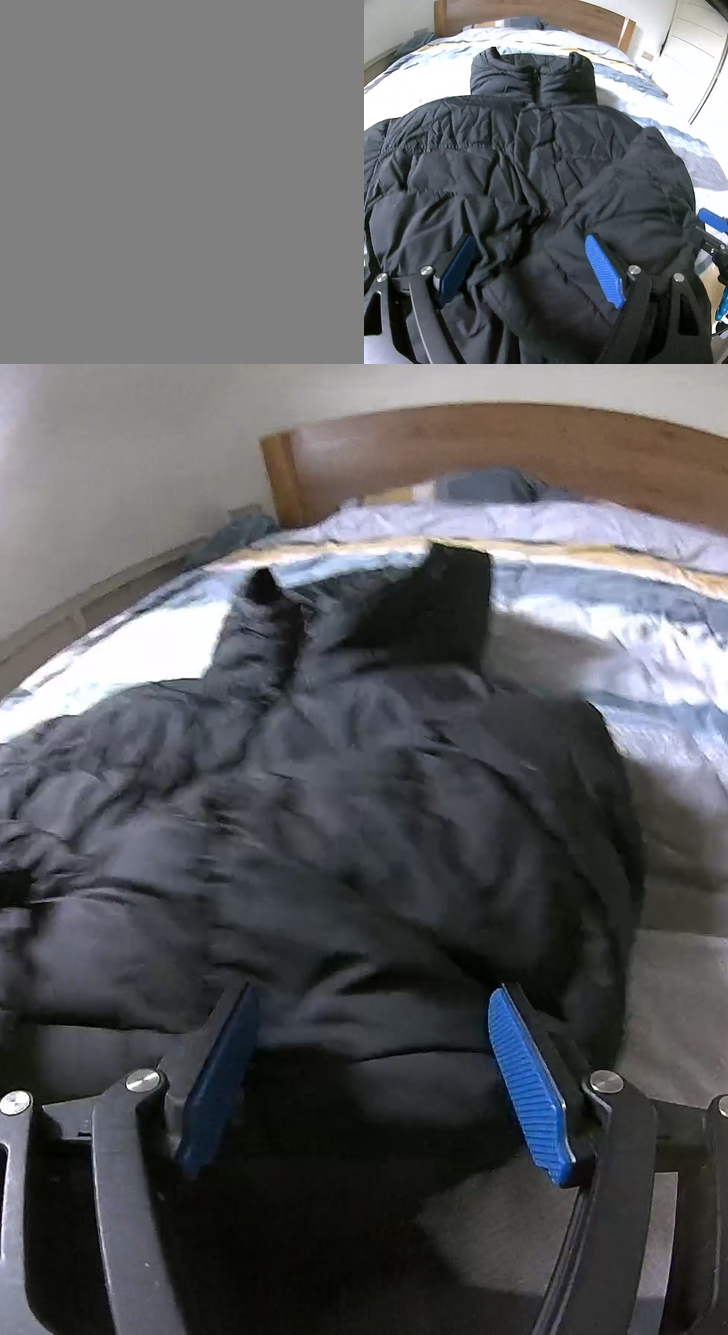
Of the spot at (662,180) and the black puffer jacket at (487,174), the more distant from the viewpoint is the black puffer jacket at (487,174).
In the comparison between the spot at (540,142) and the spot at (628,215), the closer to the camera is the spot at (628,215).
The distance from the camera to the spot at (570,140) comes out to 254 mm.
